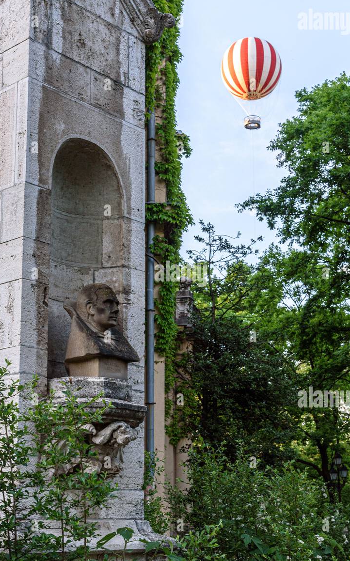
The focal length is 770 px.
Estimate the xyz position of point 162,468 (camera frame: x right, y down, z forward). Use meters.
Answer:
(-0.14, 2.12, 8.69)

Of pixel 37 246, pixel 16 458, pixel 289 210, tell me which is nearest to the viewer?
pixel 16 458

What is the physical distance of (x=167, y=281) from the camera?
14.3 m

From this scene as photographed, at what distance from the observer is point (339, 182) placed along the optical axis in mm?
19730

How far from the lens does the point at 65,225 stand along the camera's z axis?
263 inches

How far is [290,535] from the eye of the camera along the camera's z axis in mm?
6776

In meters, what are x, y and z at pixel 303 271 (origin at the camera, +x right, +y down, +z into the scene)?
(3.55, -0.26, 21.27)

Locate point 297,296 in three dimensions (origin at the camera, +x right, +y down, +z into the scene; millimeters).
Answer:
(3915, 504, 24670)

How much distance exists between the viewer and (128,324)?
6.40 m

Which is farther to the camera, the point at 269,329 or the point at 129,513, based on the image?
the point at 269,329

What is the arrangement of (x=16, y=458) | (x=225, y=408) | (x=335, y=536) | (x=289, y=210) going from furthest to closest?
(x=289, y=210) > (x=225, y=408) > (x=335, y=536) > (x=16, y=458)

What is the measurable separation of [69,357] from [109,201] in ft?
5.01

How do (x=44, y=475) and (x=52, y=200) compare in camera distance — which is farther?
(x=52, y=200)

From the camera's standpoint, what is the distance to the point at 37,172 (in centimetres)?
580

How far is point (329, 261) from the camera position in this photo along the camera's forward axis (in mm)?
21438

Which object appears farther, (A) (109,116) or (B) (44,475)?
(A) (109,116)

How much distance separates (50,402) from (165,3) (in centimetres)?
1078

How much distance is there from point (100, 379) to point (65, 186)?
1.91 metres

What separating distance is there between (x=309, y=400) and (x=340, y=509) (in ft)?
27.9

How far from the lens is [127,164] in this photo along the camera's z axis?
6736 mm

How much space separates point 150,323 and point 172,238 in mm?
1675

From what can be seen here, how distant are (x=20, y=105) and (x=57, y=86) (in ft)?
1.34

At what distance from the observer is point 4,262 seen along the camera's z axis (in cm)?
571
